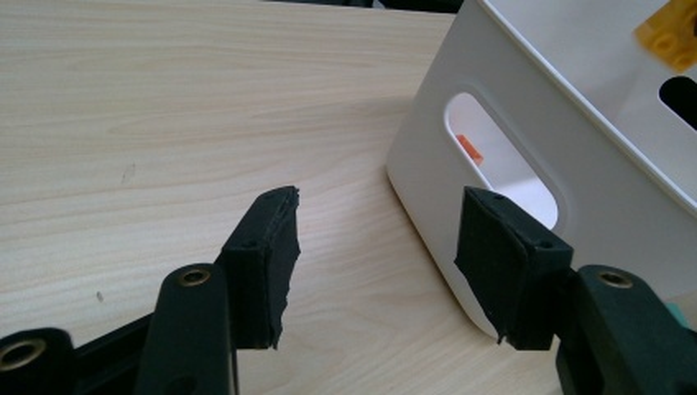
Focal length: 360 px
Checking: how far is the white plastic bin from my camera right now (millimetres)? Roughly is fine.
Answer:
approximately 144 mm
